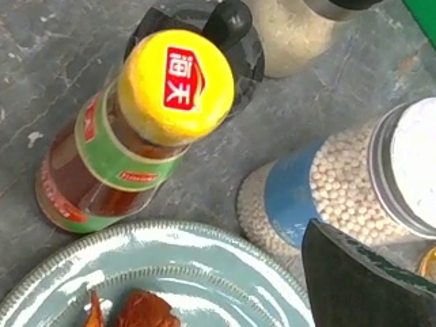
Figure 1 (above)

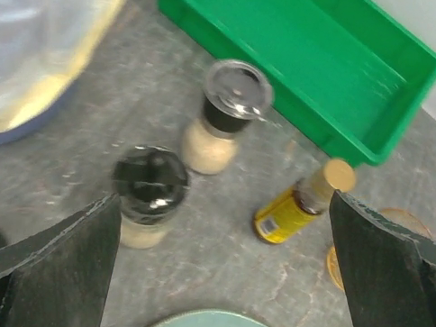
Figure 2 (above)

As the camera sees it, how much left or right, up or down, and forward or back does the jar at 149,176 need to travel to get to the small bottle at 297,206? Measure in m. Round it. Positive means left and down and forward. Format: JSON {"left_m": -0.12, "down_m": 0.03, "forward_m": 0.04}
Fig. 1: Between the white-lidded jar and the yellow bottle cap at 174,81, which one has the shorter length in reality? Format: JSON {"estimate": "yellow bottle cap"}
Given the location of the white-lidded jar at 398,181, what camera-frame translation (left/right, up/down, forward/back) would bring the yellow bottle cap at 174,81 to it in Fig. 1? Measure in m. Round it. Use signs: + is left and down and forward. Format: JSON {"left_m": -0.09, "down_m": 0.03, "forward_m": 0.06}
